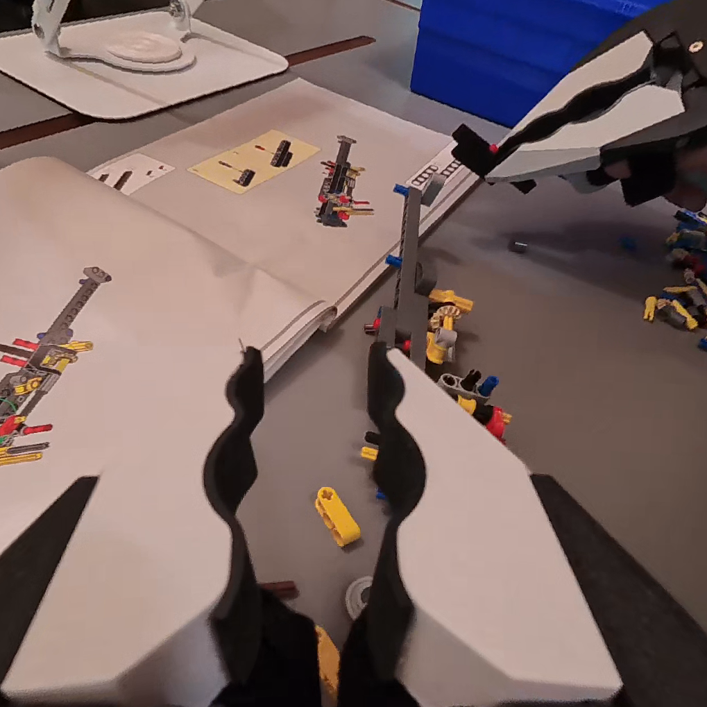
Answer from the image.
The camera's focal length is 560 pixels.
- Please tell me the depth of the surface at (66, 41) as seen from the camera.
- It's roughly 19.5 inches from the lens.
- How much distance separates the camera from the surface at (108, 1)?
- 103.2 inches from the camera.
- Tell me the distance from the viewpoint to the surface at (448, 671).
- I'd estimate 2.5 inches.
